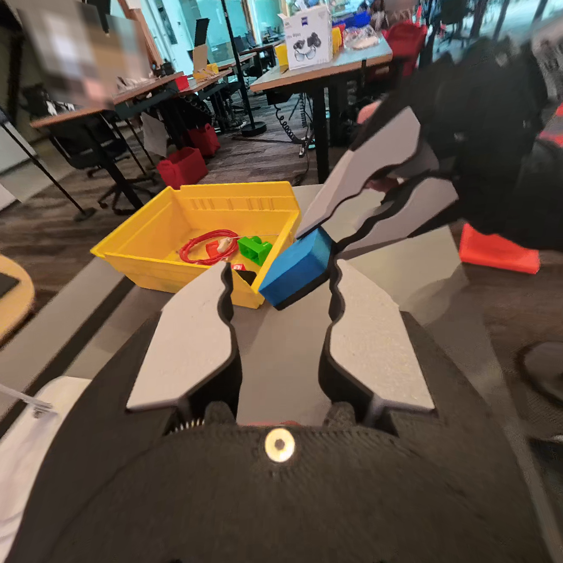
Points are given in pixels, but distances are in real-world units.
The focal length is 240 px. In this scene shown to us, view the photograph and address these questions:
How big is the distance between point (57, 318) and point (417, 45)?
244.1 centimetres

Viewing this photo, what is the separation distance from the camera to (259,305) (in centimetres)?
35.8

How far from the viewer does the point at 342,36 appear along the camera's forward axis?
5.331 ft

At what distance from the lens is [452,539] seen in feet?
0.124

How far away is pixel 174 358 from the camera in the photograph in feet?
0.236

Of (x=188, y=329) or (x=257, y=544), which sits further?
(x=188, y=329)

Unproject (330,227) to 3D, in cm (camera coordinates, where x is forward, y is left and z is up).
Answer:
(45.9, -9.6, 10.5)

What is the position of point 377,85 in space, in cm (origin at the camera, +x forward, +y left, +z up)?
(177.7, -72.0, 147.7)

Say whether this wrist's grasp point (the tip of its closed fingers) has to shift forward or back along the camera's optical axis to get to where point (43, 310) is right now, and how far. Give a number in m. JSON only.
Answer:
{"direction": "forward", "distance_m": 0.336}

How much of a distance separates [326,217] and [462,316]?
0.248 m

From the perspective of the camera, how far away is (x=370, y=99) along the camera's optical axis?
2.542 metres

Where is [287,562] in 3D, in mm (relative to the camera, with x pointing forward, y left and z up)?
(36, -1, -43)

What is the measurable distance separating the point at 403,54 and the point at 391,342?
93.48 inches

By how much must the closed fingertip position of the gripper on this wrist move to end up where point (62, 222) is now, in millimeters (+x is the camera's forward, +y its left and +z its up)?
(2531, 2482, 658)

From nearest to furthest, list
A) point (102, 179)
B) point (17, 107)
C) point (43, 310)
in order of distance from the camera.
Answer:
point (43, 310) < point (102, 179) < point (17, 107)

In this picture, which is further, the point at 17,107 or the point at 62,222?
the point at 17,107

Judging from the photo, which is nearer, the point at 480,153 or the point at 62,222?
the point at 480,153

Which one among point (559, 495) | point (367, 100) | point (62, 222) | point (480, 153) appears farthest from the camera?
point (62, 222)

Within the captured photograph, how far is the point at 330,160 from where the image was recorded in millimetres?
2283

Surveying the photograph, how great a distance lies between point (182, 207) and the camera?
1.741 ft

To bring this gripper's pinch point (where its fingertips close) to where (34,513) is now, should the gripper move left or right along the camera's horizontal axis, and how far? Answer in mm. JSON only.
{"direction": "left", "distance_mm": 46}

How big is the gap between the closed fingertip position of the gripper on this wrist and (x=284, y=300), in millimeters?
25

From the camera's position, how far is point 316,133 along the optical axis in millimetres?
1504

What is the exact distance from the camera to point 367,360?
71 mm

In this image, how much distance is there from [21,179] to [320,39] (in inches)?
207.61

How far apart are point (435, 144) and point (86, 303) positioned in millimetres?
591

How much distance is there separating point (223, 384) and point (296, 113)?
4.407m
